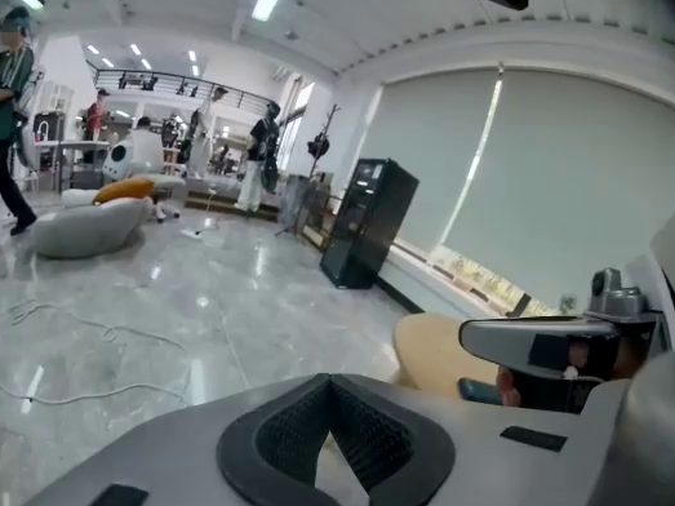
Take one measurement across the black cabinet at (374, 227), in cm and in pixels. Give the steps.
True size ≈ 51.6 cm
Endpoints: (338, 212), (395, 236)
Size in pixels = √((395 - 338)² + (236 - 212)²) = 62 px
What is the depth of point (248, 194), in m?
2.595
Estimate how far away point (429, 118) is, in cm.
160.5
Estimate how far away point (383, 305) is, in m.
1.578
